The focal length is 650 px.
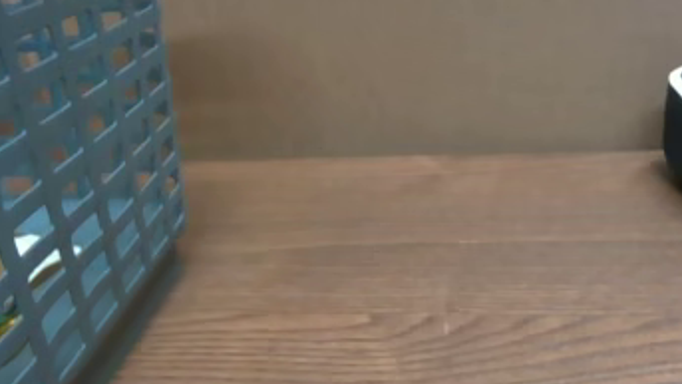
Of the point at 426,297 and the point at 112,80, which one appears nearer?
the point at 112,80

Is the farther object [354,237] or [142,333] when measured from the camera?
[354,237]

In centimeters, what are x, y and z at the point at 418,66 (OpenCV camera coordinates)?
(7.3, -11.4, 60.3)

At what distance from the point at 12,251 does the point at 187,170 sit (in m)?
0.39

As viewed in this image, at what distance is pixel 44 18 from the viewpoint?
296 mm

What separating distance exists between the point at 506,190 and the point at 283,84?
0.24m

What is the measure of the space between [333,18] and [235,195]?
0.18 metres

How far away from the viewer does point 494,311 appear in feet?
1.28

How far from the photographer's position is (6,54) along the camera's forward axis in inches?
10.70

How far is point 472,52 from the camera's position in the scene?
1.923 feet

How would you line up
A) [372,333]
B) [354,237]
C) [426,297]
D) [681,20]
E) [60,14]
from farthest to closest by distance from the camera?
[681,20] → [354,237] → [426,297] → [372,333] → [60,14]

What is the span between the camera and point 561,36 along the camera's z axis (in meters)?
0.56

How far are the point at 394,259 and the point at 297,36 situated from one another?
0.851 feet

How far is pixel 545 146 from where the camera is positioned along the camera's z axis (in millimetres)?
608

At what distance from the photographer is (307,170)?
2.046 feet

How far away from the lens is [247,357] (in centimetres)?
38.3

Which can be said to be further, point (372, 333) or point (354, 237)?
point (354, 237)

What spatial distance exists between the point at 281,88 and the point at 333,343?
1.069 feet

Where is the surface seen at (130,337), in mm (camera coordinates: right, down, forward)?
(-133, 93, 416)

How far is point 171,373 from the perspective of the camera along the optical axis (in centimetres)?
37.9

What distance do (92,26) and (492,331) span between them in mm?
272

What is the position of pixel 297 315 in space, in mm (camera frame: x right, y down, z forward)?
(-27, 80, 415)

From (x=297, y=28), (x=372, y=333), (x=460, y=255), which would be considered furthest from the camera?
(x=297, y=28)
